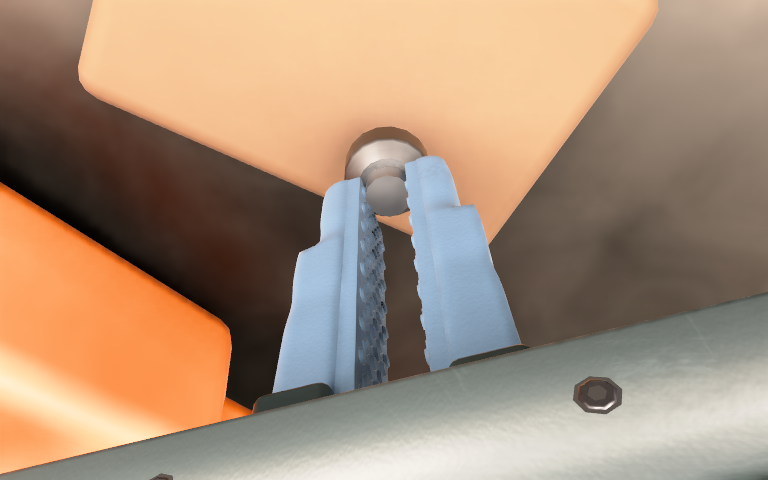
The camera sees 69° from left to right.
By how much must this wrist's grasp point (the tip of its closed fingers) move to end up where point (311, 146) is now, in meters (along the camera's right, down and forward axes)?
(-0.024, -0.018, 0.017)

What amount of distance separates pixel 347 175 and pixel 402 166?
1.6cm

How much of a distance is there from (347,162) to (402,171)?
0.051ft

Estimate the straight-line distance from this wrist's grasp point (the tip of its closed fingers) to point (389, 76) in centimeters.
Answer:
3.6

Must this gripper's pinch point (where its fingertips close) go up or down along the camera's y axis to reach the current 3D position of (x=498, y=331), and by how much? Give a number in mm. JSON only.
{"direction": "down", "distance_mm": 25}

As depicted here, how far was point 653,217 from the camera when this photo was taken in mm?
212

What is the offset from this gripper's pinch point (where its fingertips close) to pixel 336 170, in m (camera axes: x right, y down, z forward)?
(-0.017, -0.011, 0.022)

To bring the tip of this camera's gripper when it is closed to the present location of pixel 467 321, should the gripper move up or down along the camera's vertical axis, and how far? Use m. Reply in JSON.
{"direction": "down", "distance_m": 0.024}

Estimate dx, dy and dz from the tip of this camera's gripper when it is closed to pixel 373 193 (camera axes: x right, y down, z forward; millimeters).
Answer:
(-5, -1, -8)

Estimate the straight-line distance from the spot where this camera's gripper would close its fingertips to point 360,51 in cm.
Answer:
4.2

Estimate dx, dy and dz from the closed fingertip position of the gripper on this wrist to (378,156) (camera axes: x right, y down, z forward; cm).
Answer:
(-0.4, -1.1, -0.6)

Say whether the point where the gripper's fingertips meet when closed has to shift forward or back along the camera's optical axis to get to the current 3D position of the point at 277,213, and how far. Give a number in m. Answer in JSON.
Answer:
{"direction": "forward", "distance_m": 0.055}

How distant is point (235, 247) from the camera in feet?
0.707

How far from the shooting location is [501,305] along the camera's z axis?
91mm

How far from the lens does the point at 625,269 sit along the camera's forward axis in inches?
8.86

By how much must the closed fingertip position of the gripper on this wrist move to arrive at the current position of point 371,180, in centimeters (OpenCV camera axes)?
(-0.6, -0.5, -0.8)

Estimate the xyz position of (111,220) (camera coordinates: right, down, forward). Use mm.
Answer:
(-101, -7, 208)

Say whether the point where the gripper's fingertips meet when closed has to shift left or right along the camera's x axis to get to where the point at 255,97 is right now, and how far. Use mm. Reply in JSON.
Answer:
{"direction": "left", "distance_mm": 39}

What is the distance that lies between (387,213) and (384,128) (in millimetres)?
24

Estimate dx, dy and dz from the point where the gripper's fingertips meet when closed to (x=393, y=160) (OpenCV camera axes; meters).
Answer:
(0.000, -0.010, -0.006)
